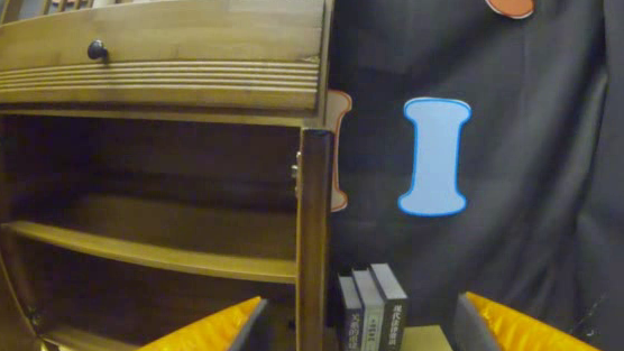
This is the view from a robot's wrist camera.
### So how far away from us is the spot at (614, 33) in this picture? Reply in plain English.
The camera is separated from the spot at (614, 33) by 56.0 cm.

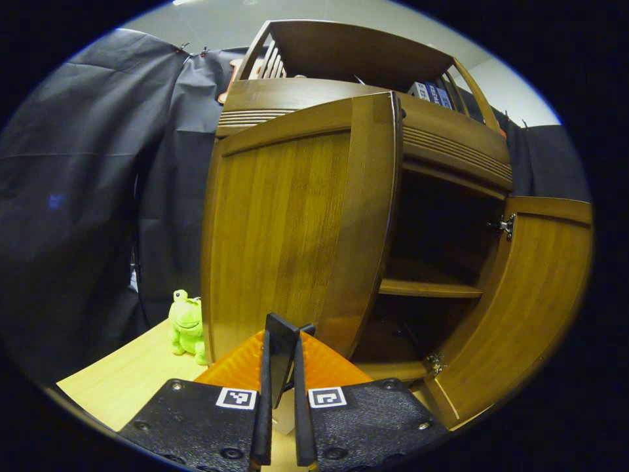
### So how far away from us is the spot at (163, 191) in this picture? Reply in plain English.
The camera is separated from the spot at (163, 191) by 53.1 cm.

